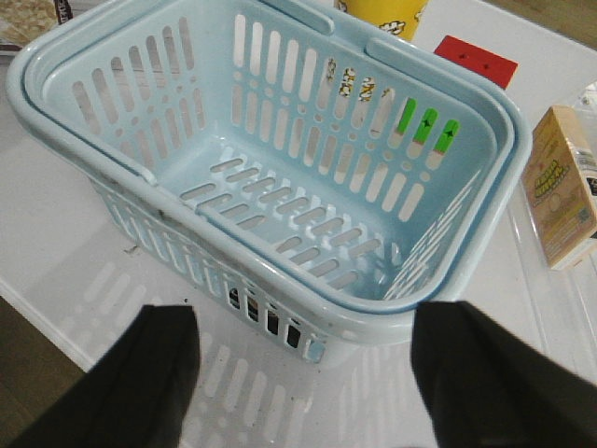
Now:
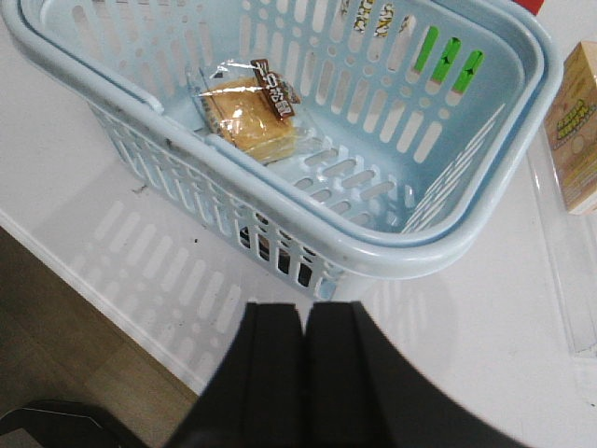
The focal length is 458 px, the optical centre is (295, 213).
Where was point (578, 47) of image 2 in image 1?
[549, 111]
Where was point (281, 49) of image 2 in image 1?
[270, 116]
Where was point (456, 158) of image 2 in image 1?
[438, 219]
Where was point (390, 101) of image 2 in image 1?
[374, 164]
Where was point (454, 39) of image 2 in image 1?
[431, 109]
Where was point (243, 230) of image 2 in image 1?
[233, 291]
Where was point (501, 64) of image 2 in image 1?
[475, 133]
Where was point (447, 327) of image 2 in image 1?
hidden
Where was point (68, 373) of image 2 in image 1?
hidden
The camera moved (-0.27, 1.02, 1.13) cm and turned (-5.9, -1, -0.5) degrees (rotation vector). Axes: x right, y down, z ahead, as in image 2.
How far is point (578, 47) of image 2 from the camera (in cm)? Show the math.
In image 1: (549, 111)
Lens distortion: small
With the camera's turn undone = (549, 111) rotated by (5.9, 1, 0.5) degrees = (568, 61)
Shift in y = 61 - 47 = 14 px
Pixels from centre = 61 - 213 = -152 px
Depth = (focal length * move down - pixels from centre * move ahead) / shift = (458 * 1.02 - (-152) * 1.13) / 14 = (467.16 - (-171.76)) / 14 = 638.92 / 14 = 45.6 cm
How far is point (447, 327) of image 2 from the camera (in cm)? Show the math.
In image 1: hidden, so can't triangulate
Depth ≈ 39.6 cm
